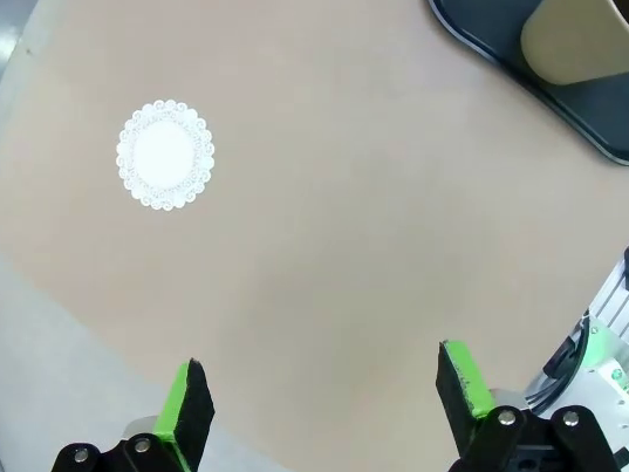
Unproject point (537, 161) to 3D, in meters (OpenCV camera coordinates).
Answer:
(0.186, -0.062, 0.317)

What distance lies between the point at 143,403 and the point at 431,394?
1374 mm

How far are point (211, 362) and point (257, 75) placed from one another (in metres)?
0.266

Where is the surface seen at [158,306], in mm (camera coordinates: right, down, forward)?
(-149, 67, 383)

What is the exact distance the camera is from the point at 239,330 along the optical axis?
37.6 centimetres

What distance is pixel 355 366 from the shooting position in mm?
367

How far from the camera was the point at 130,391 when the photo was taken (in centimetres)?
141.5

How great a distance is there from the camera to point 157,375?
0.398 meters

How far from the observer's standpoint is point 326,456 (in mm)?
388

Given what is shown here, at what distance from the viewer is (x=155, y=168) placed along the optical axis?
0.360 meters

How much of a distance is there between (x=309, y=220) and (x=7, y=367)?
193.6 cm

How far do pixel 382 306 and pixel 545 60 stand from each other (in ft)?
0.789

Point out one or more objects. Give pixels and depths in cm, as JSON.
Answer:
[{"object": "bare coaster", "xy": [164, 156], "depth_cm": 35.7}, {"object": "tan cup", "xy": [600, 13], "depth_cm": 16.3}]

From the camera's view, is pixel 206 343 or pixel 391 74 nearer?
pixel 391 74

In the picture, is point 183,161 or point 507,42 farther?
point 183,161

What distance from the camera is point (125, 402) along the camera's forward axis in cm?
142.6

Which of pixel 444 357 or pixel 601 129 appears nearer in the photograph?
pixel 444 357

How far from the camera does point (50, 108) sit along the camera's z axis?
14.38 inches
